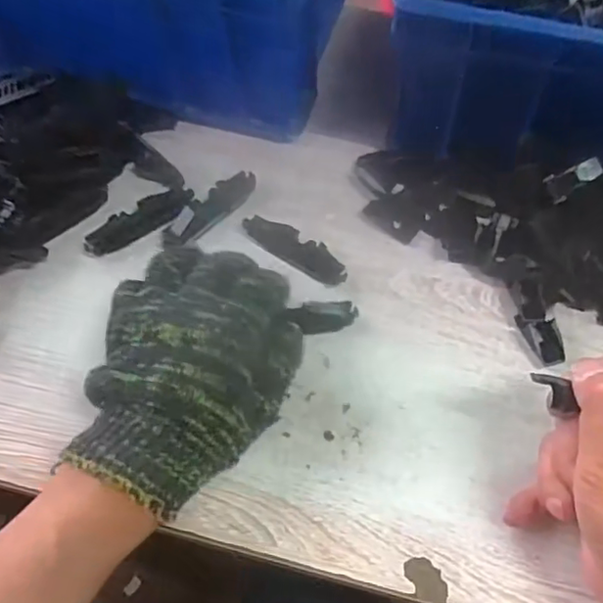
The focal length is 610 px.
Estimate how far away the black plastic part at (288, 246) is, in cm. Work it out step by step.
Edges: (244, 219), (346, 278)
True size ~ 8.1 cm
Size in the image = sqrt((346 - 244)**2 + (278 - 219)**2) = 118 px
Depth = focal length * true size / size in the image = 610 * 8.1 / 118 = 41.9 cm
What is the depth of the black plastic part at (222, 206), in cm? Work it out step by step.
Edges: (179, 237), (255, 177)
True size ~ 6.9 cm
Size in the image = sqrt((255 - 179)**2 + (237 - 177)**2) = 97 px
Depth = focal length * true size / size in the image = 610 * 6.9 / 97 = 43.4 cm
